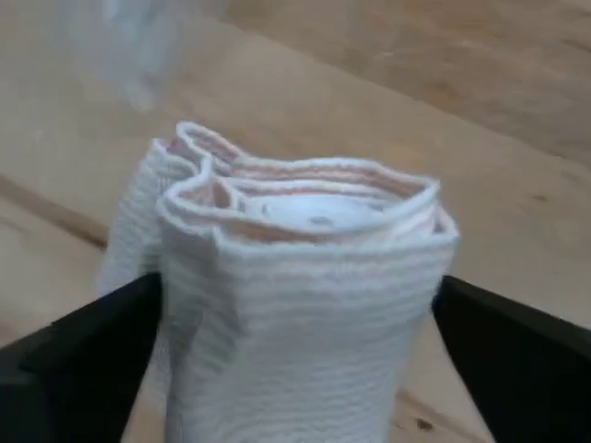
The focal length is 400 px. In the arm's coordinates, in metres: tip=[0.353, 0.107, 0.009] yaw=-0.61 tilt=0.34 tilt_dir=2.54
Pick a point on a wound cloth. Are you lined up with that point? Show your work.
Wound cloth: at (187, 320)
Spot straight below the gripper: (299, 290)
Gap right in the image ≈ -0.021 m
Gap up in the image ≈ 0.001 m
Image right, in the arm's axes = (cos(yaw), sin(yaw)) = (cos(-0.61), sin(-0.61)) = (0.820, -0.573)
Image up, in the arm's axes = (-sin(yaw), cos(yaw)) = (0.573, 0.820)
Move = gap right × image right + gap up × image up = -0.021 × (0.820, -0.573) + 0.001 × (0.573, 0.820) = (-0.017, 0.013) m
Target = tip + move = (0.353, 0.107) + (-0.017, 0.013) = (0.336, 0.120) m
Distance to move = √((-0.017)² + 0.013²) = 0.021 m
Lined up (within 0.02 m)? 0.021 ≥ 0.02, so no
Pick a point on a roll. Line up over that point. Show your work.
Roll: at (304, 295)
Spot straight below the gripper: (299, 290)
Gap right in the image ≈ 0.006 m
Gap up in the image ≈ 0.014 m
Image right, in the arm's axes = (cos(yaw), sin(yaw)) = (cos(-0.61), sin(-0.61)) = (0.820, -0.573)
Image up, in the arm's axes = (-sin(yaw), cos(yaw)) = (0.573, 0.820)
Move = gap right × image right + gap up × image up = 0.006 × (0.820, -0.573) + 0.014 × (0.573, 0.820) = (0.013, 0.008) m
Target = tip + move = (0.353, 0.107) + (0.013, 0.008) = (0.366, 0.115) m
Distance to move = √(0.013² + 0.008²) = 0.015 m
Lined up to begin with (within 0.02 m)? 0.015 < 0.02, so yes
